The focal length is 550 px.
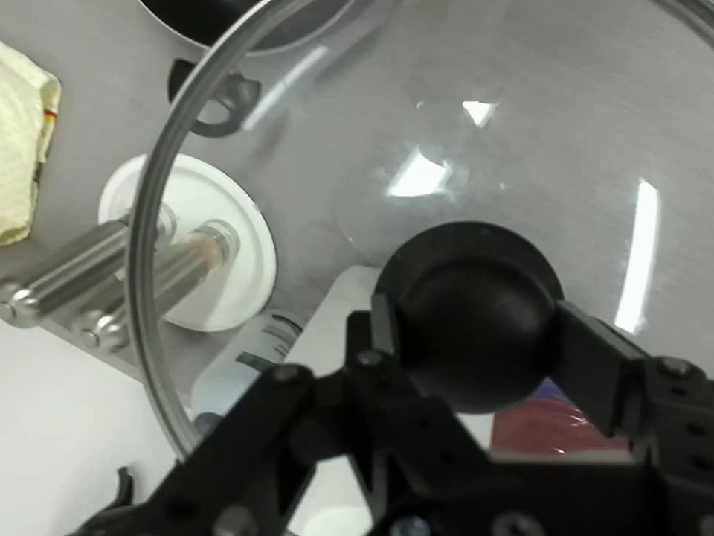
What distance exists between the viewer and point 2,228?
0.74 metres

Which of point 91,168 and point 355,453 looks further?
point 91,168

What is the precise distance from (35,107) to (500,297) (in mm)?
673

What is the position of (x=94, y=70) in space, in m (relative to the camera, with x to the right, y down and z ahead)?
(-0.291, -0.220, 0.615)

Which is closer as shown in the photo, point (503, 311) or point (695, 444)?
point (695, 444)

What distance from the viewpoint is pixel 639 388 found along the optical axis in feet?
0.38

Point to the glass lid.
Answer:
[523,179]

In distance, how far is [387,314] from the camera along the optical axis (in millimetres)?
150

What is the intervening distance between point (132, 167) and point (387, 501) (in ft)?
2.04

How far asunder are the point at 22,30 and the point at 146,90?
16.0 centimetres

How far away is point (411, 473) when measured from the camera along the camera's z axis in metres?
0.09

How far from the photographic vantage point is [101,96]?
0.63 meters

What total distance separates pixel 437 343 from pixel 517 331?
0.074ft

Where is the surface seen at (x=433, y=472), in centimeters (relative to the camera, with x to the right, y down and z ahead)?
(1.2, 3.2, 8.5)

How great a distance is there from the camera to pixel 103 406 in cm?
75.1

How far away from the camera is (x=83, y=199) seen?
697mm

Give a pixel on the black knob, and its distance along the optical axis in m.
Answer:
(480, 298), 0.153 m

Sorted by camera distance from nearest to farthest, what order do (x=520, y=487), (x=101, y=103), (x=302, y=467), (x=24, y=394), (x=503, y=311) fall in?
(x=520, y=487), (x=302, y=467), (x=503, y=311), (x=101, y=103), (x=24, y=394)

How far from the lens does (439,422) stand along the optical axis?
0.10 m
